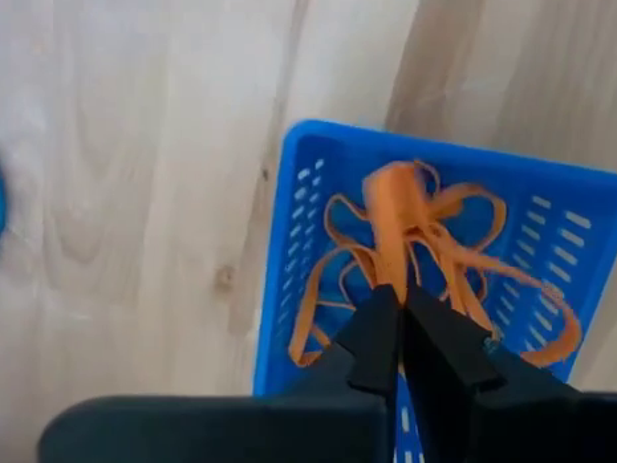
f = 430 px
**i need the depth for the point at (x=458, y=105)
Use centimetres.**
Roughly 17.4 centimetres from the viewpoint.

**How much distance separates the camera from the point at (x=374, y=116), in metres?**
0.180 metres or so.

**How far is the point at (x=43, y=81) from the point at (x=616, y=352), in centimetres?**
Roughly 29.6 centimetres in a straight line.

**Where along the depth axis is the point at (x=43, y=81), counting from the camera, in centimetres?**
Maybe 19.1 centimetres.

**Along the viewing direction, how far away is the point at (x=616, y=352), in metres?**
I'd say 0.203 metres.

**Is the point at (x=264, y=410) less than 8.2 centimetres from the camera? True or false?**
true

